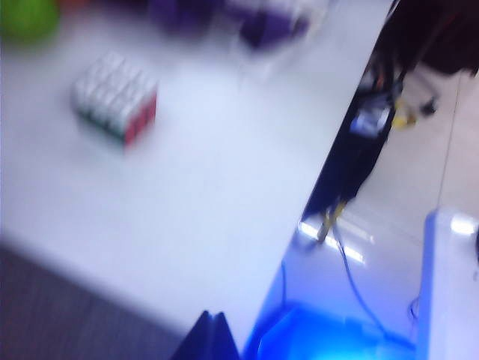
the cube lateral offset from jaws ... 12.0 cm left
